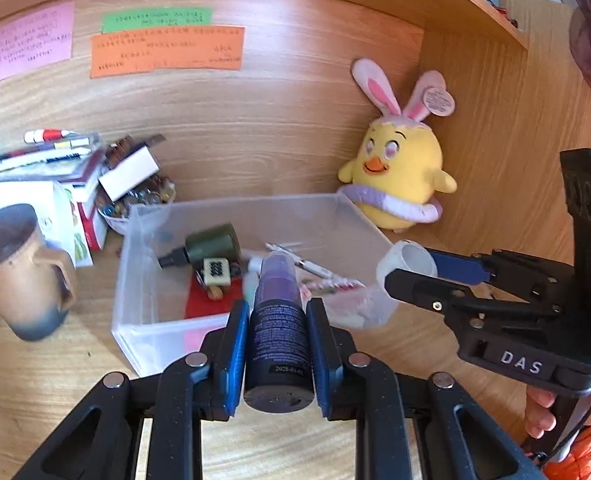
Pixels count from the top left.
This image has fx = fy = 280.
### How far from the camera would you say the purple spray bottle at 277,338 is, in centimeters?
9.6 centimeters

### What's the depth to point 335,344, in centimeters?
8.8 centimeters

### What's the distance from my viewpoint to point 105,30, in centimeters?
21.0 centimeters

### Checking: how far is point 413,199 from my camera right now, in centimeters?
36.8 centimeters

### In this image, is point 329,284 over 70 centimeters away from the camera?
No

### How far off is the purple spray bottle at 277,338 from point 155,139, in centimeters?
34.3 centimeters

